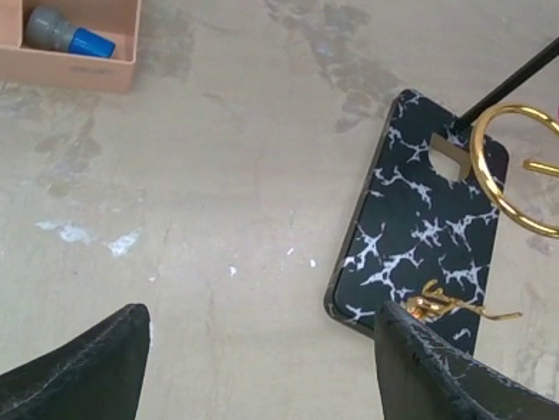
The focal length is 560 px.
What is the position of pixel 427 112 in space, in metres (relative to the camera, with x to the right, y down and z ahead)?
(0.152, -0.100, 0.569)

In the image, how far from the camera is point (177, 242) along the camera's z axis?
0.437 metres

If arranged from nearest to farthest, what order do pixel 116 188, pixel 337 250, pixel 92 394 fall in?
pixel 92 394 < pixel 116 188 < pixel 337 250

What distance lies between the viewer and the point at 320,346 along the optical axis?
1.463ft

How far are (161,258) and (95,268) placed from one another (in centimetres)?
4.9

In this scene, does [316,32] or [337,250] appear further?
[316,32]

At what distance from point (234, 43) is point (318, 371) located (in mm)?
313

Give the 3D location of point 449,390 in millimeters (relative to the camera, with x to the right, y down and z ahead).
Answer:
(27, 29, 87)

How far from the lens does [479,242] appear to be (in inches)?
20.72

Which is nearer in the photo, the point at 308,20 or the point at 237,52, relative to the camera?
the point at 237,52

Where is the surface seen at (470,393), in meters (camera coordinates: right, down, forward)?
(0.030, 0.029, 0.085)

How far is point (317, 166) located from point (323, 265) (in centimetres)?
9.6

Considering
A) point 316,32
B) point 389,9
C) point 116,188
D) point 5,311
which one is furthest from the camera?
point 389,9

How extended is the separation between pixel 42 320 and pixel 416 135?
1.227ft

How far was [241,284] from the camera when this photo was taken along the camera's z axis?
1.452 feet

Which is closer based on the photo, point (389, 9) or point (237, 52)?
point (237, 52)

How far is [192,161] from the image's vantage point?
470 mm

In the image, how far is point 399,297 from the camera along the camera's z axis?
469mm

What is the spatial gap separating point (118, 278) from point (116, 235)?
34 millimetres

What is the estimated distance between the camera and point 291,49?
1.846 feet

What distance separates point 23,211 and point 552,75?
64.5 cm

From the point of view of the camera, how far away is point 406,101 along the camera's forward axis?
22.23 inches

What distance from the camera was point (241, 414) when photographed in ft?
1.320
